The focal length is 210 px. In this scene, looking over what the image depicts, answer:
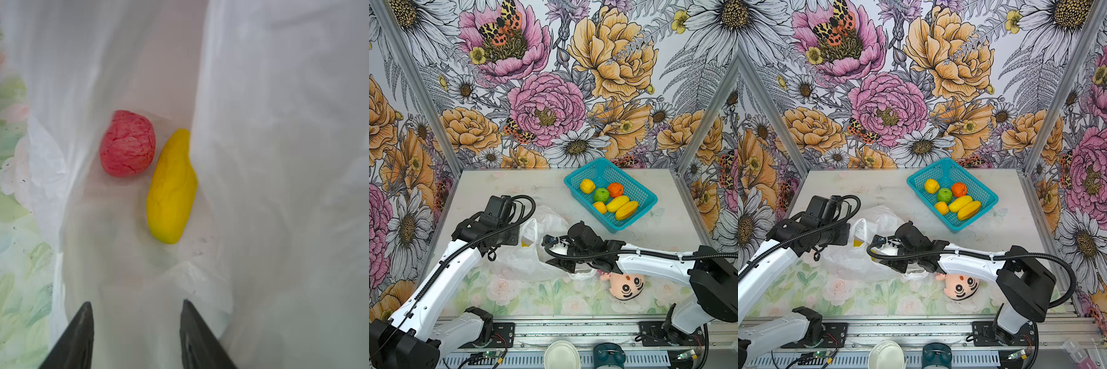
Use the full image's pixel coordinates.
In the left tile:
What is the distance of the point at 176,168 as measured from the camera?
0.223 meters

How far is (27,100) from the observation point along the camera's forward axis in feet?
0.856

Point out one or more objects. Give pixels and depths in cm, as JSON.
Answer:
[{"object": "long yellow fruit", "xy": [171, 189], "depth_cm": 21.6}, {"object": "pink fruit", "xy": [127, 143], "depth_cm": 21.2}]

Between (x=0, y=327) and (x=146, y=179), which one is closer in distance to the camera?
(x=0, y=327)

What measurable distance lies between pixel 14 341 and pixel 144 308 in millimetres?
119

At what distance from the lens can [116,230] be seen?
8.49 inches

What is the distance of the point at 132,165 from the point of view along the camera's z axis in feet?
0.740

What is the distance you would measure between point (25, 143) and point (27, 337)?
0.676 feet

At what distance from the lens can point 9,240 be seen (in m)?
0.178

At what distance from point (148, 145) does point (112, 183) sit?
0.063 m

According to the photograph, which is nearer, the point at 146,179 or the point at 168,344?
the point at 168,344

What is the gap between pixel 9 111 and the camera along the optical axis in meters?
0.245

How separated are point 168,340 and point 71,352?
153 mm

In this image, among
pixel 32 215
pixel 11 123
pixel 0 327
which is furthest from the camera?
pixel 11 123

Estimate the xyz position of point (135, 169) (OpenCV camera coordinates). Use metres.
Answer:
(-0.057, -0.015, 0.232)

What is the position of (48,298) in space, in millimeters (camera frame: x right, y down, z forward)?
(-129, 101, 168)

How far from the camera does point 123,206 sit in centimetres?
23.0

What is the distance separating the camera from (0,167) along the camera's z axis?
208 millimetres
